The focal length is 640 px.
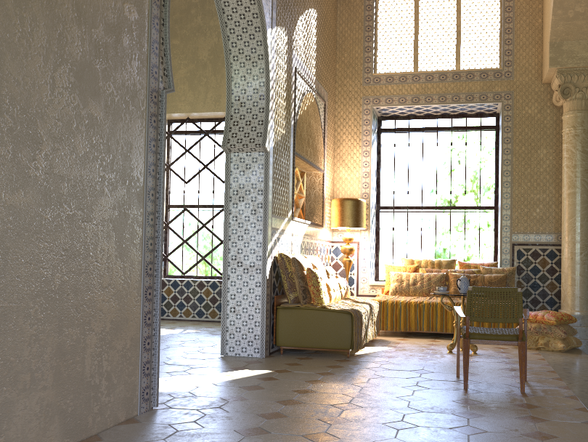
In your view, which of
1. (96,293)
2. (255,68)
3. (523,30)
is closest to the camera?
(96,293)

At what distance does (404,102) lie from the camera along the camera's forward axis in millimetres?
14317

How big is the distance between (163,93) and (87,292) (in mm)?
2235

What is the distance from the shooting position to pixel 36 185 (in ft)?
15.1

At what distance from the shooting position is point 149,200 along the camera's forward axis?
6182 mm

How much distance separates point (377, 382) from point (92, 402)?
3.68 meters

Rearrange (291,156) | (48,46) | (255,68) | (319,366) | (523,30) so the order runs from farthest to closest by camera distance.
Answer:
(523,30), (291,156), (255,68), (319,366), (48,46)

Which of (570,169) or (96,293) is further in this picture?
(570,169)

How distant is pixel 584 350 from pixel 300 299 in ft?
18.9

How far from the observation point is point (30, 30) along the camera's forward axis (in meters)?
4.56

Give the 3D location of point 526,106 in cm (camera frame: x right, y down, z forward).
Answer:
(497, -244, 1364)

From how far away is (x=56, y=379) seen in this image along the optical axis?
15.8 ft

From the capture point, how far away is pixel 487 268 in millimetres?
13207

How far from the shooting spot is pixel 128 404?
581 centimetres

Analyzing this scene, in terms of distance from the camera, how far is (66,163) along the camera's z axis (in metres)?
4.94

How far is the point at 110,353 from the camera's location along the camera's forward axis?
18.1 feet

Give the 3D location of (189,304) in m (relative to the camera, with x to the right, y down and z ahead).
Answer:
(-2.47, 1.99, 15.32)

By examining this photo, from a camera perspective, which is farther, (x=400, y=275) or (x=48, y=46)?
(x=400, y=275)

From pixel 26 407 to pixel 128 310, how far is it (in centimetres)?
147

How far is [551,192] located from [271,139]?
6.71 metres

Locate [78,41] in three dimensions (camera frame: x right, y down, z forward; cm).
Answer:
(-166, -138, 511)

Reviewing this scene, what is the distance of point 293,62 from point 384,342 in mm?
5284

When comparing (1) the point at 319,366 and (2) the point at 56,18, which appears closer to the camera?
(2) the point at 56,18
